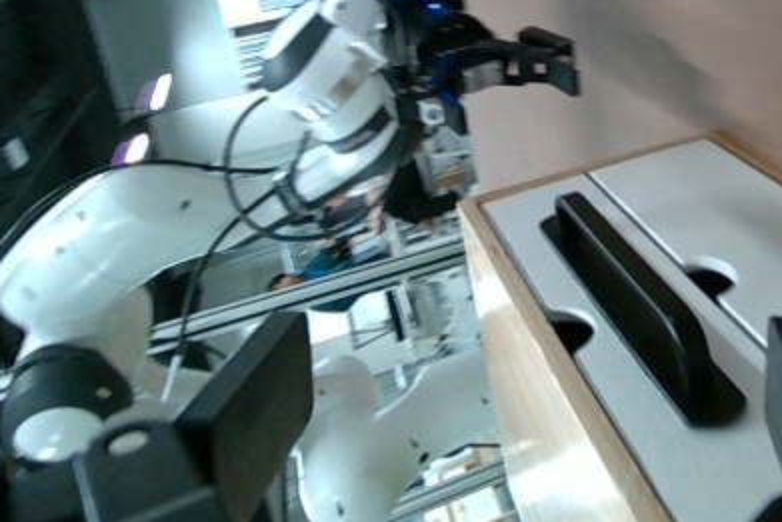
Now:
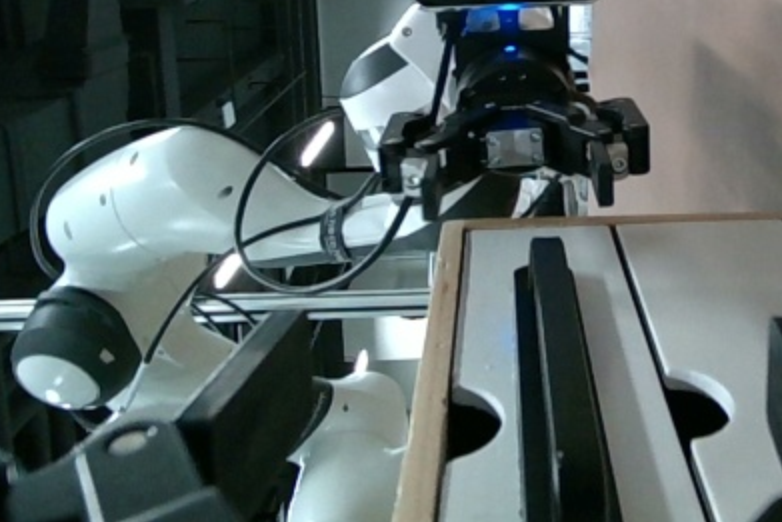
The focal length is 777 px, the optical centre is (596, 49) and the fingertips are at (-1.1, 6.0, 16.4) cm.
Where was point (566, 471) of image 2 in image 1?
[679, 325]
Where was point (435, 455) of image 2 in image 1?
[564, 352]
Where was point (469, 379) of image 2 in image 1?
[552, 303]
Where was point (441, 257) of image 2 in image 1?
[471, 228]
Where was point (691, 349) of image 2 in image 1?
[693, 243]
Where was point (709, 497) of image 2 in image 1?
[749, 329]
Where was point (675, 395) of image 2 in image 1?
[693, 275]
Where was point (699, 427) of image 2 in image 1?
[715, 290]
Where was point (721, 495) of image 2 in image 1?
[755, 326]
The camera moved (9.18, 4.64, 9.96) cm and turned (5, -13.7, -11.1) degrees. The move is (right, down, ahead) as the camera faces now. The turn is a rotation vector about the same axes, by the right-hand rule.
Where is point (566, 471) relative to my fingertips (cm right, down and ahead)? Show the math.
Match in image 1: (679, 325)
Lens distortion: small
With the camera's turn undone = (679, 325) rotated by (-5, 13.7, 11.1) degrees = (813, 451)
Disparity in x = 813 - 566 = 247 px
Pixels from centre = 813 - 596 = 217 px
Depth = (focal length * move right - pixels from centre * move ahead) / disparity = (777 * 9.18 - 217 * 9.96) / 247 = (7132.86 - 2161.32) / 247 = 4971.54 / 247 = 20.1 cm
Right of the camera = (x - centre x) * depth / focal length = (566 - 596) * 20.1 / 777 = -0.8 cm
Down from the camera = (y - centre y) * depth / focal length = (471 - 49) * 20.1 / 777 = 10.9 cm
From the fingertips = (right, down, depth) - fingertips = (-0.8, 10.9, 20.1) - (-1.1, 6.0, 16.4) = (0.3, 4.9, 3.7) cm
Between the fingers? no
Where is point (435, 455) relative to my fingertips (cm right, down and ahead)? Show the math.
Match in image 1: (564, 352)
Lens distortion: small
With the camera's turn undone = (564, 352) rotated by (-5, 13.7, 11.1) degrees = (685, 442)
Disparity in x = 685 - 435 = 250 px
Pixels from centre = 685 - 596 = 89 px
Depth = (focal length * move right - pixels from centre * move ahead) / disparity = (777 * 9.18 - 89 * 9.96) / 250 = (7132.86 - 886.44) / 250 = 6246.42 / 250 = 25.0 cm
Right of the camera: about -5.3 cm
Down from the camera: about 13.2 cm
From the fingertips = (right, down, depth) - fingertips = (-5.3, 13.2, 25.0) - (-1.1, 6.0, 16.4) = (-4.2, 7.2, 8.6) cm
Between the fingers? no
